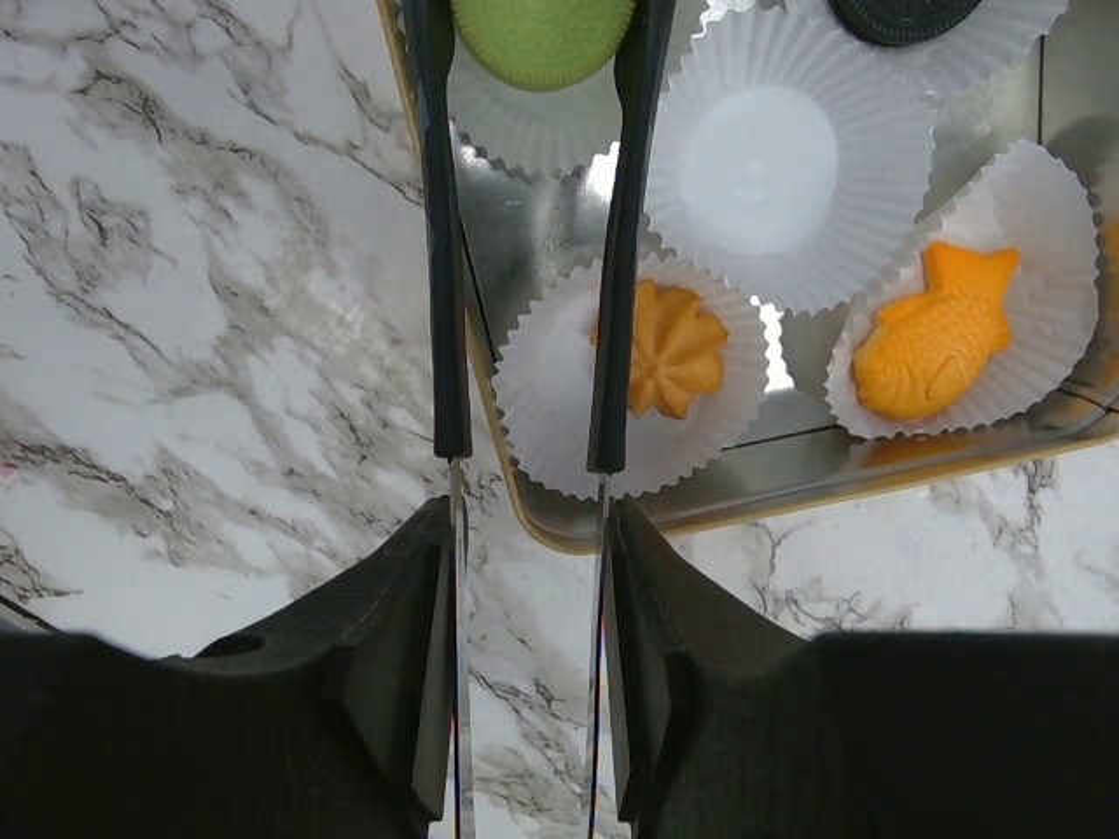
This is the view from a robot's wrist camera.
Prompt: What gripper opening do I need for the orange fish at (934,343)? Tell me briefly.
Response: roughly 0.034 metres

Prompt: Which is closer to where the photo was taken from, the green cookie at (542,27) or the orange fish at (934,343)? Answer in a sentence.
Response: The green cookie is the nearer one.

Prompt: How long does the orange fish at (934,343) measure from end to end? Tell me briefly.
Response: About 0.063 metres.

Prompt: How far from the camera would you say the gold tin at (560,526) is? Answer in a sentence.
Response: I'd estimate 0.202 metres.

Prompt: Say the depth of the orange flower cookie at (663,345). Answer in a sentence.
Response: I'd say 0.210 metres.

